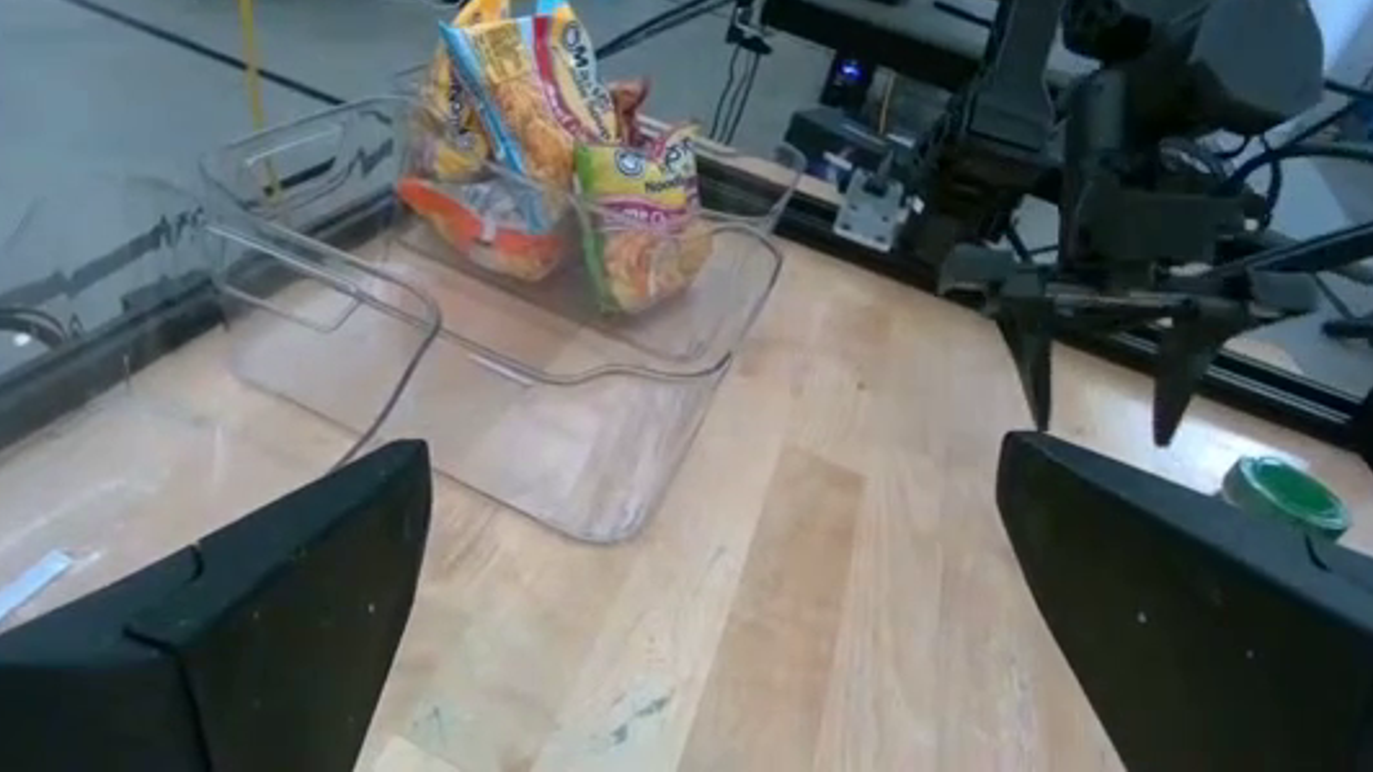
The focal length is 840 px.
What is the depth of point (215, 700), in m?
0.06
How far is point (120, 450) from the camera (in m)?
0.35
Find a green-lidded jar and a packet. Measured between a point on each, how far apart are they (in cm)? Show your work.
Green-lidded jar: at (1271, 489), depth ≈ 35.2 cm
Packet: at (643, 233), depth ≈ 51.6 cm
Offset across the image ≈ 29.3 cm
Depth offset = 51.6 - 35.2 = 16.4 cm
Straight-line distance = sqrt(offset across the image^2 + depth offset^2) = sqrt(29.3^2 + 16.4^2) = 33.6 cm
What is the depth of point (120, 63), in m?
2.69
